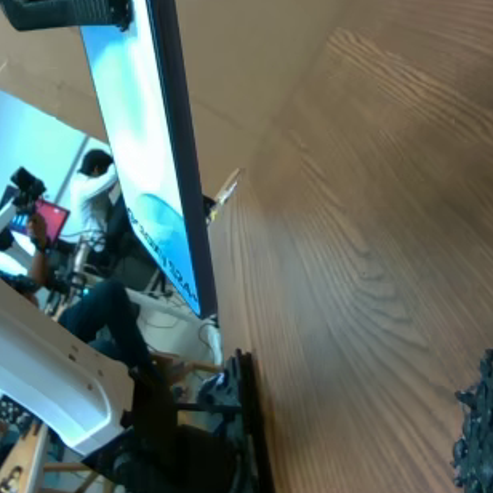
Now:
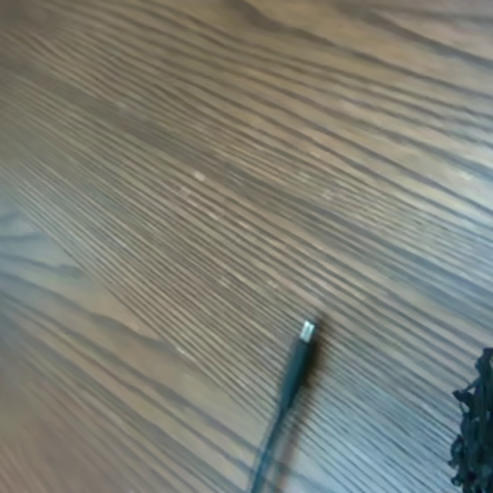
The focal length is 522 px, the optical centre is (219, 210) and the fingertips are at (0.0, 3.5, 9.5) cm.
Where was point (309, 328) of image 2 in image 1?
out of view
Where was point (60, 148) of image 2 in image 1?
[480, 296]
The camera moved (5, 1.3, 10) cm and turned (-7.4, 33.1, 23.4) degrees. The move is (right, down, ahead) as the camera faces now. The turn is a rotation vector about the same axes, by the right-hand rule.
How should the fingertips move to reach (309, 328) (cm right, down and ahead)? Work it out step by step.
Match in image 1: out of view, so can't triangulate
Depth ≈ 19.7 cm
Right of the camera = (x - centre x) · depth / focal length = (309 - 219) · 19.7 / 522 = 3.4 cm
Down from the camera = (y - centre y) · depth / focal length = (328 - 210) · 19.7 / 522 = 4.5 cm
Offset = (right, down, depth) - fingertips = (3.4, 4.5, 19.7) - (0.0, 3.5, 9.5) = (3.4, 1.0, 10.2) cm
Between the fingers? no
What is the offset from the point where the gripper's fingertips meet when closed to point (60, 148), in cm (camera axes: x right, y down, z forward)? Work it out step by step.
Match in image 1: (480, 296)
Lens distortion: small
With the camera's turn undone = (480, 296) rotated by (7.4, -33.1, -23.4) degrees = (164, 182)
Disparity in x = 164 - 60 = 104 px
Pixels from centre = 164 - 219 = -55 px
Depth = (focal length · move right - pixels from centre · move ahead) / disparity = (522 · 5 - (-55) · 10) / 104 = (2610 - (-550)) / 104 = 3160 / 104 = 30.4 cm
Right of the camera = (x - centre x) · depth / focal length = (60 - 219) · 30.4 / 522 = -9.3 cm
Down from the camera = (y - centre y) · depth / focal length = (148 - 210) · 30.4 / 522 = -3.6 cm
Offset = (right, down, depth) - fingertips = (-9.3, -3.6, 30.4) - (0.0, 3.5, 9.5) = (-9.3, -7.1, 20.9) cm
Between the fingers? no
